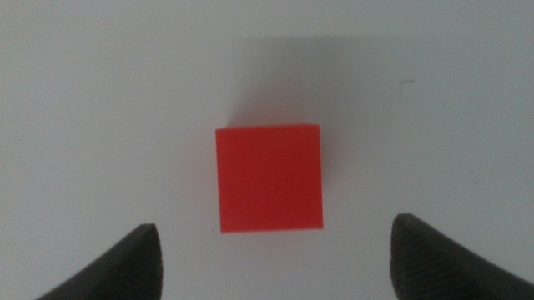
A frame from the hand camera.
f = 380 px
1. I'd like to know the width of the red cube @ (268,154).
Approximately 49 mm
